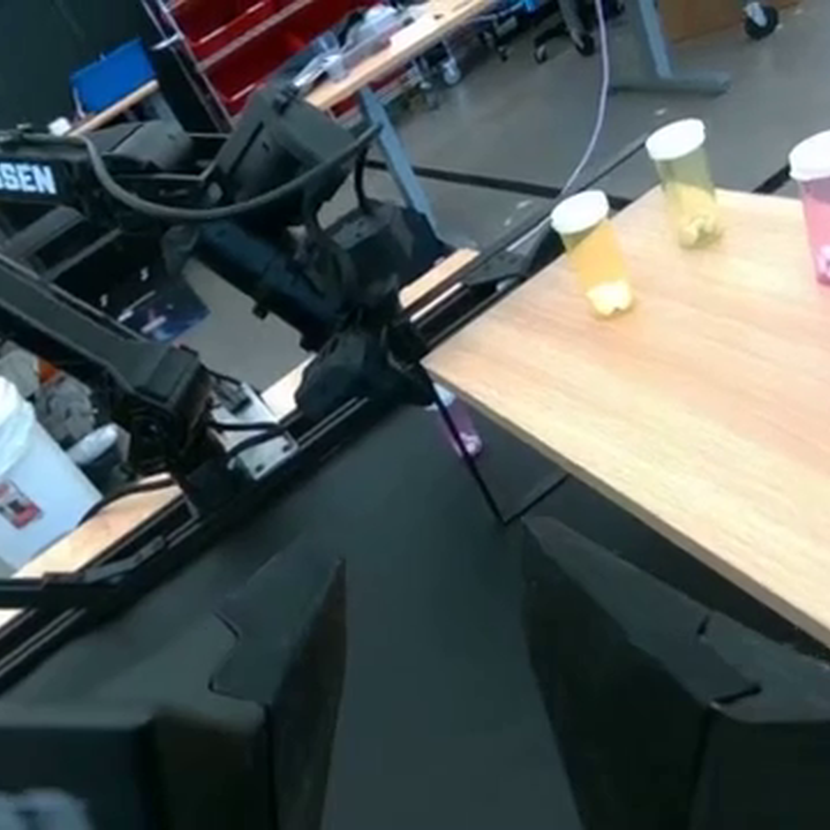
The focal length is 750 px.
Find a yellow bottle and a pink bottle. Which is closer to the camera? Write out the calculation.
Yellow bottle: pixel (577, 217), depth ≈ 37.3 cm
Pink bottle: pixel (828, 157), depth ≈ 29.4 cm
Comparison: 29.4 < 37.3
Closer to the camera: pink bottle
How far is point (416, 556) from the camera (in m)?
0.53
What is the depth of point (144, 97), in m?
3.83
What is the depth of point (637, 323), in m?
0.37
